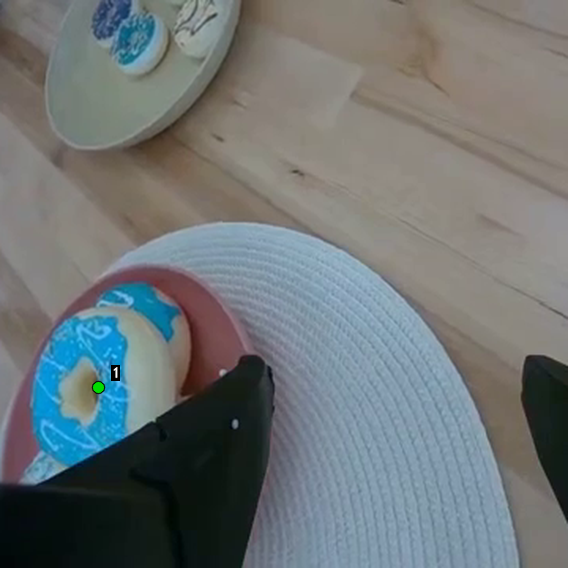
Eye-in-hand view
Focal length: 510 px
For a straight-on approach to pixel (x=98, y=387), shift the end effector 12.8 centimetres left and 7.1 centimetres down.
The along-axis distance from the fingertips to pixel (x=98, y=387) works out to 11.1 centimetres.
